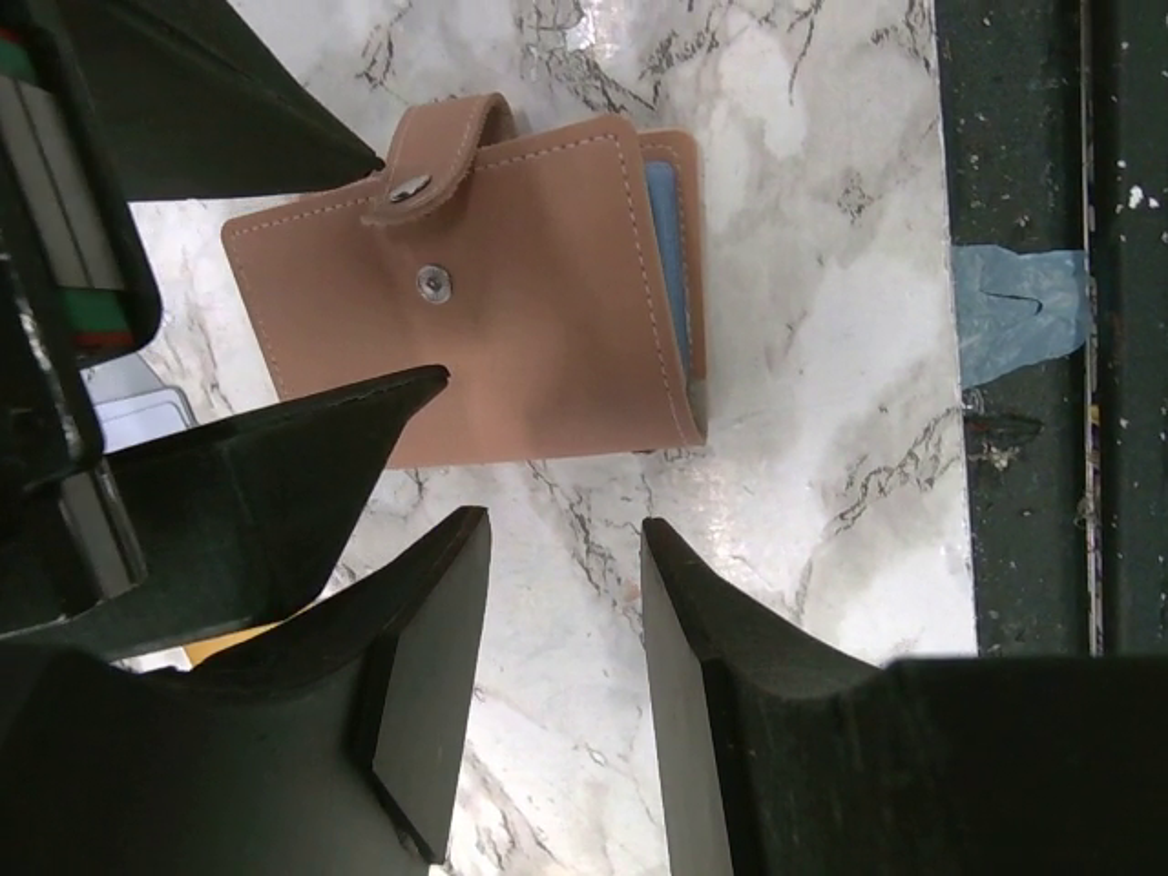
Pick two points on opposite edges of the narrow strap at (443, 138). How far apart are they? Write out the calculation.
Real size ≈ 3.9 cm
Edge pixels: (365, 215), (491, 93)
Apparent size = √((491 − 365)² + (215 − 93)²) = 175 px
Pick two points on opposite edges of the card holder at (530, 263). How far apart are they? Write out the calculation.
Real size ≈ 11.3 cm
Edge pixels: (241, 293), (702, 266)
Apparent size = √((702 − 241)² + (293 − 266)²) = 462 px
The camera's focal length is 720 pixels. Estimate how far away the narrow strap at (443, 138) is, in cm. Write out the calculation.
Distance = focal length × real size ÷ apparent size = 720 × 3.9 ÷ 175 = 16.0 cm
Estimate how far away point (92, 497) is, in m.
0.066
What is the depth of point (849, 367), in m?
0.171
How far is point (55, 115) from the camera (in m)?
0.067
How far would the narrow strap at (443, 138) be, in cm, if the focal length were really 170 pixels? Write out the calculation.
Distance = focal length × real size ÷ apparent size = 170 × 3.9 ÷ 175 = 3.8 cm
